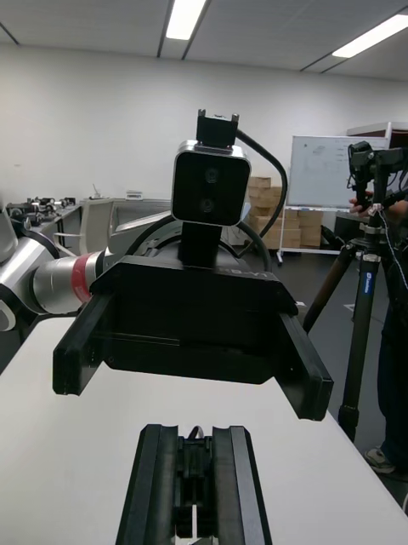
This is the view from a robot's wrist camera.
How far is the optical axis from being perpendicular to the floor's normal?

15°

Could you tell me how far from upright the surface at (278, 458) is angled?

90°

